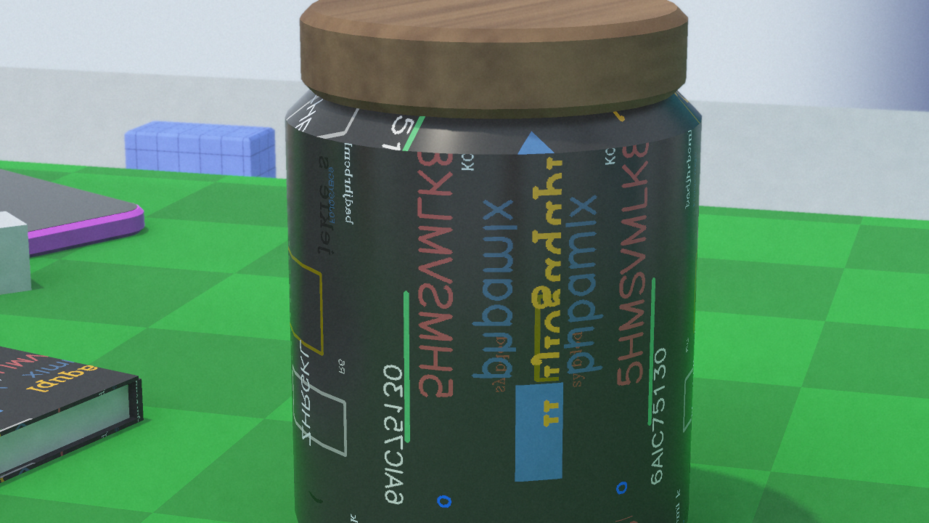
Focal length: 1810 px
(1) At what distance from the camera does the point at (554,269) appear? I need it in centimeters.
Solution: 30.5 centimeters
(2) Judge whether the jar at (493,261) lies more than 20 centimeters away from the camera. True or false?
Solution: true
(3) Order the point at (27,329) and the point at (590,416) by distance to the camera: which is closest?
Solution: the point at (590,416)
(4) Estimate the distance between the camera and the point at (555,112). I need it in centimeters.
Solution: 30.2 centimeters
